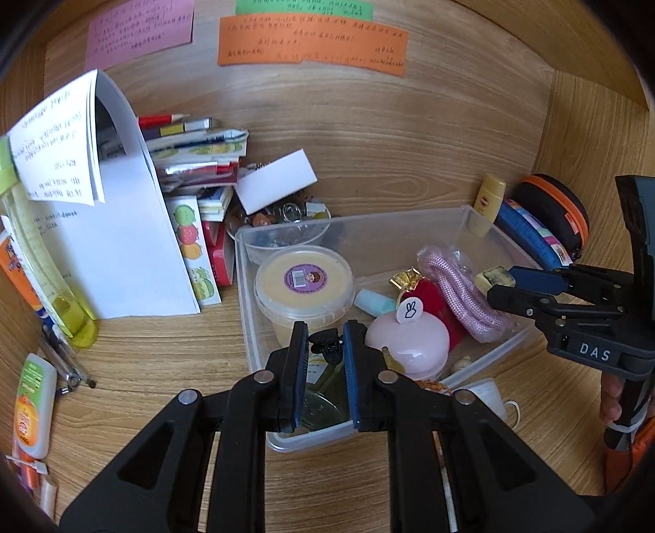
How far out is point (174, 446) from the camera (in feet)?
0.138

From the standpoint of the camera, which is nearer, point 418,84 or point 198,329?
point 198,329

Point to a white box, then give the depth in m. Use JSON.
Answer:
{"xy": [276, 180], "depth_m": 0.209}

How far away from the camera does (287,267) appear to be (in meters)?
0.173

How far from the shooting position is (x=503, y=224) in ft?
1.050

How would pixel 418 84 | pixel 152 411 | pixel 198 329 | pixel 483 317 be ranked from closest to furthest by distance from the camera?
pixel 152 411
pixel 483 317
pixel 198 329
pixel 418 84

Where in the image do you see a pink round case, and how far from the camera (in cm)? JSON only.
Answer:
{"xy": [409, 340], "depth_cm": 14.9}

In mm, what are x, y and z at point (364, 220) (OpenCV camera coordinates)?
(33, -40, 218)

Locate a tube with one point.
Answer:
(34, 406)

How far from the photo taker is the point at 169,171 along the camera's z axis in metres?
0.142

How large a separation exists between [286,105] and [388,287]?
0.223m

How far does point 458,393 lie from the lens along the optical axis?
0.209 ft

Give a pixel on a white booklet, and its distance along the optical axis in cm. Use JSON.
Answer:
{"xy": [123, 246], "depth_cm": 15.2}

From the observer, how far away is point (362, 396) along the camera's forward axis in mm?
69

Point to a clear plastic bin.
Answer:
(369,222)

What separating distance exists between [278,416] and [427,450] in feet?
0.139

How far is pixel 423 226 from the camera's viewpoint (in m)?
0.247

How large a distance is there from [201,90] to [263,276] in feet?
0.692

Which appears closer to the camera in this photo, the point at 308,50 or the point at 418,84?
the point at 308,50

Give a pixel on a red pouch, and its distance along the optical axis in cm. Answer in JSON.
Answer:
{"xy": [434, 299], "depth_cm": 20.7}

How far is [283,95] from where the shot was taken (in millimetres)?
219

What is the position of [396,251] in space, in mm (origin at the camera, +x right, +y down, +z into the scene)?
(72, -14, 257)

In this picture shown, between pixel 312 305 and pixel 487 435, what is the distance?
119 mm
